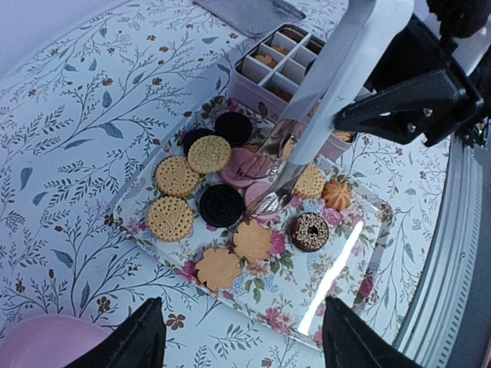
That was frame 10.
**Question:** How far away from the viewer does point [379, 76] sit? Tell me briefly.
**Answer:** Approximately 17 cm.

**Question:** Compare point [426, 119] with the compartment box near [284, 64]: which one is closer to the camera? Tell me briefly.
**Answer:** Point [426, 119] is nearer.

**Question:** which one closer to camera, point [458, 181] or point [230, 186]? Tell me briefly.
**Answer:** Point [230, 186] is nearer the lens.

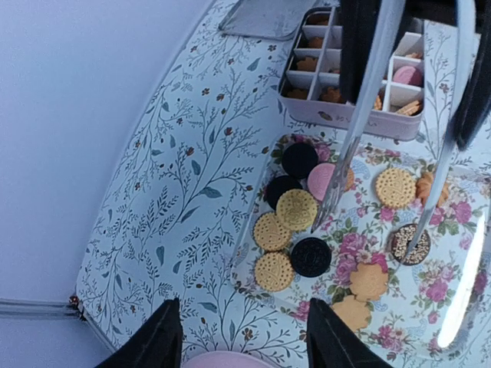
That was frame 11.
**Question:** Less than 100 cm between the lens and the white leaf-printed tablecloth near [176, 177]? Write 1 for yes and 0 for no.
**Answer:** 1

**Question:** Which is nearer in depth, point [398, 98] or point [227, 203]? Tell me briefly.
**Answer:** Looks like point [398, 98].

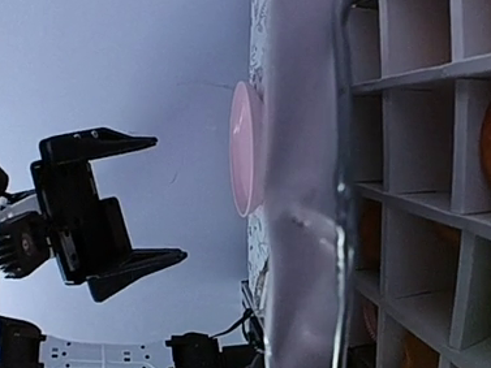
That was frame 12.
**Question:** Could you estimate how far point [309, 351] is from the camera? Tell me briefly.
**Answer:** It's 6 cm away.

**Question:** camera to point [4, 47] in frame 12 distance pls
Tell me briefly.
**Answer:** The camera is 70 cm from point [4, 47] in frame 12.

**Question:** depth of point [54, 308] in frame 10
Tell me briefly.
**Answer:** 20 cm, roughly.

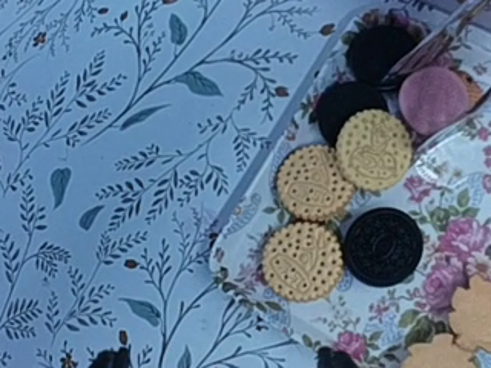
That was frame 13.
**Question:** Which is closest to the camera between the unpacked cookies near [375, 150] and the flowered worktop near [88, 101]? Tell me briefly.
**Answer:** The unpacked cookies is closer to the camera.

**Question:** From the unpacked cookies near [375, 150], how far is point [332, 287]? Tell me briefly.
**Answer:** ~8 cm

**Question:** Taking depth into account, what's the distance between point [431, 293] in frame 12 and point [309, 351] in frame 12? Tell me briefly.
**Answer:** Roughly 13 cm in a straight line.

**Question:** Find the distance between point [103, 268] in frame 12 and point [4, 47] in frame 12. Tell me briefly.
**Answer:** Best guess: 58 cm.

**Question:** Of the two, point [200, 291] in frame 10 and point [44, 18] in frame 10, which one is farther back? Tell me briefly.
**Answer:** Point [44, 18] in frame 10 is the more distant one.

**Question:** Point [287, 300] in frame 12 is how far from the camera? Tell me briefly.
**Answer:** It's about 6 cm away.

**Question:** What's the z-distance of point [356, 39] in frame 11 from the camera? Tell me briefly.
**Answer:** Approximately 9 cm.

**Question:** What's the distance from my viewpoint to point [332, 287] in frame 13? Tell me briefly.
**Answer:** Looks like 30 cm.

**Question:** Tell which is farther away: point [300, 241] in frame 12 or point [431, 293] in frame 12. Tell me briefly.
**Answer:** Point [431, 293] in frame 12 is the farther one.

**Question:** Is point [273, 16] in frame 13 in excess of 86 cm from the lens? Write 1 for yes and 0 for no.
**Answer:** 0

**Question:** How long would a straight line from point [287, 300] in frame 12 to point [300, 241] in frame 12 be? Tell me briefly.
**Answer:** Roughly 1 cm.

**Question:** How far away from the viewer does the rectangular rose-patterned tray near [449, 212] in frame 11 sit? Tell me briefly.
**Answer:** That's 23 cm.

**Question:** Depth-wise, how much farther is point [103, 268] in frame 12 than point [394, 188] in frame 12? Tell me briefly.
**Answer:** It's 17 cm deeper.

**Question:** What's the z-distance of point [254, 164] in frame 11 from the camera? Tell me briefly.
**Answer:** 36 cm, roughly.

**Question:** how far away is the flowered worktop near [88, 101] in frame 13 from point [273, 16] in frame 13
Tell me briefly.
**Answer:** I'd say 16 cm.

